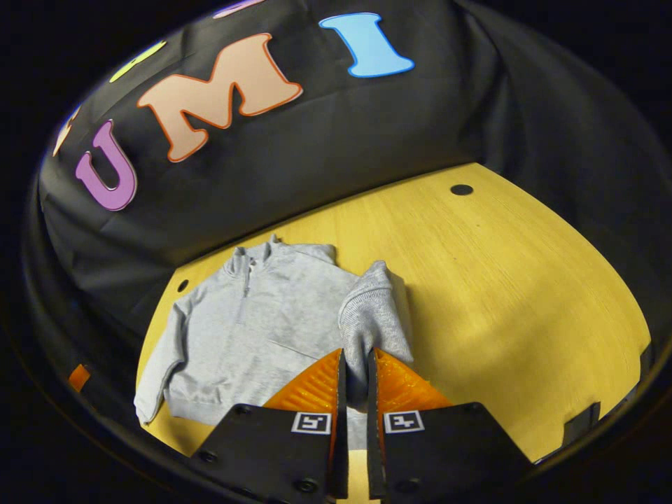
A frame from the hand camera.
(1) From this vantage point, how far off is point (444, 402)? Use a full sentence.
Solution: Along the camera's viewing axis, point (444, 402) is 2.6 inches out.
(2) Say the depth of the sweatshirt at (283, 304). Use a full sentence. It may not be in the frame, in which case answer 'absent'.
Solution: Relative to the camera, the sweatshirt at (283, 304) sits at a depth of 14.0 inches.
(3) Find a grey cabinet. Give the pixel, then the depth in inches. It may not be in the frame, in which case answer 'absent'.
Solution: absent
